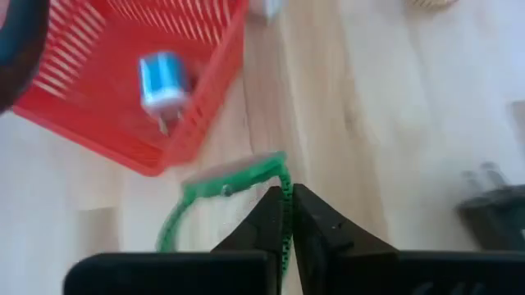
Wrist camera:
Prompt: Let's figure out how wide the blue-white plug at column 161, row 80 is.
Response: The blue-white plug at column 161, row 80 has a width of 0.029m.

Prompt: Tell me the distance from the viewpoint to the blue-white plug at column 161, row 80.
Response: The picture puts the blue-white plug at column 161, row 80 at a depth of 0.167m.

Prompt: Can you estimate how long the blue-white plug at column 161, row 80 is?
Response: The maximum extent of the blue-white plug at column 161, row 80 is roughly 0.054m.

